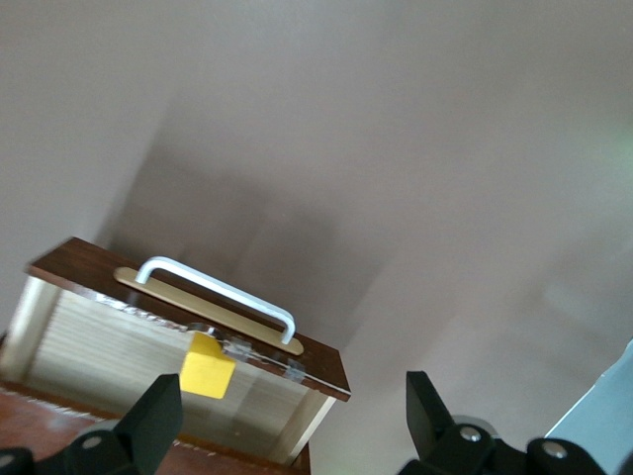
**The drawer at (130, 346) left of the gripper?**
Yep.

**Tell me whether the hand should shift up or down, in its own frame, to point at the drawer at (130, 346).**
Down.

